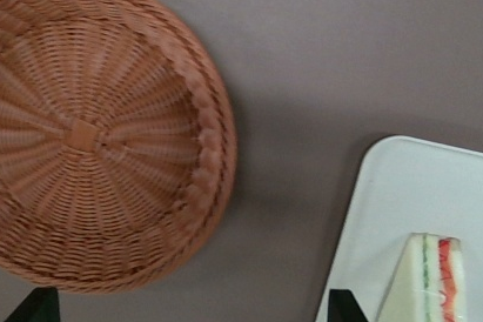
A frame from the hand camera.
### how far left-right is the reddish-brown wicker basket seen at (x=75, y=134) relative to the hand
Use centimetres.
13.5cm to the left

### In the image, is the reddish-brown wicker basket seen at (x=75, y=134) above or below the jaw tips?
Above

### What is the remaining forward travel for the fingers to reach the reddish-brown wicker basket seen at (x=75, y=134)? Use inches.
Approximately 11.0in

